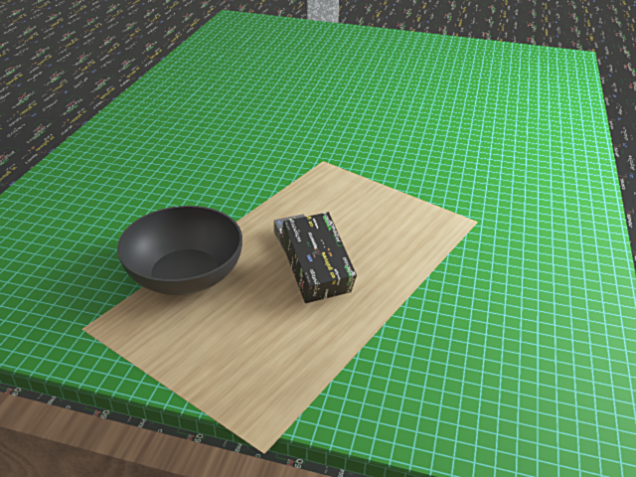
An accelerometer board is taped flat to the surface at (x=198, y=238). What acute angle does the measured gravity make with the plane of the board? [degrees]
49 degrees

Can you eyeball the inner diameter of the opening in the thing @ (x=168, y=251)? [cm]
16 cm

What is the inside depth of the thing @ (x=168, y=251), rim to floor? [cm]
5 cm

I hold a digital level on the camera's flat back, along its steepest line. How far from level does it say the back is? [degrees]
52 degrees

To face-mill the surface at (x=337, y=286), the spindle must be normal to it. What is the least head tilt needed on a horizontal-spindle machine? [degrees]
18 degrees

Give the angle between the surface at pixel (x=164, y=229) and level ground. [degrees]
58 degrees

